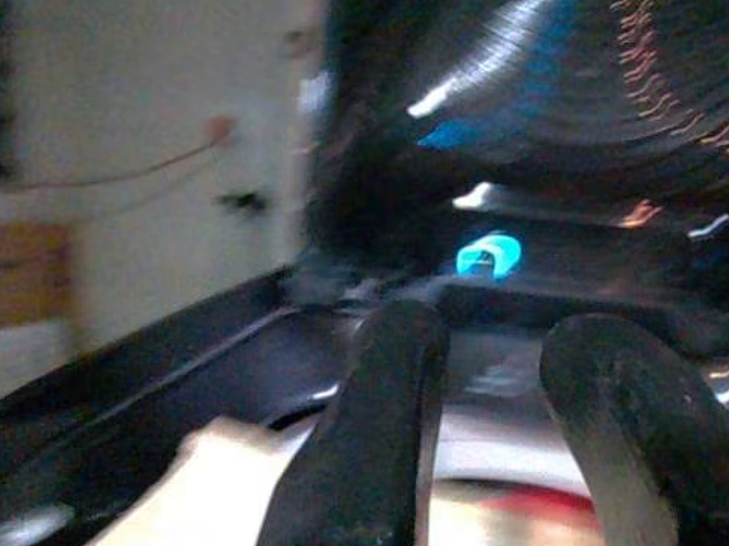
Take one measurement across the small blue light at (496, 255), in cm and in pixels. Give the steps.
Real size ≈ 5.6 cm
Edge pixels: (457, 255), (521, 255)
Apparent size = 521 - 457 = 64 px
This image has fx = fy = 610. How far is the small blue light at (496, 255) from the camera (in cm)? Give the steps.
Depth = focal length · real size / apparent size = 610 · 5.6 / 64 = 53.4 cm
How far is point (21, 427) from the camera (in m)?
0.285
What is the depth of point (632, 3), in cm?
50.9
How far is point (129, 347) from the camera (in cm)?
36.6
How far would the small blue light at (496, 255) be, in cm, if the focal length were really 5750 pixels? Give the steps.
Depth = focal length · real size / apparent size = 5750 · 5.6 / 64 = 503.1 cm
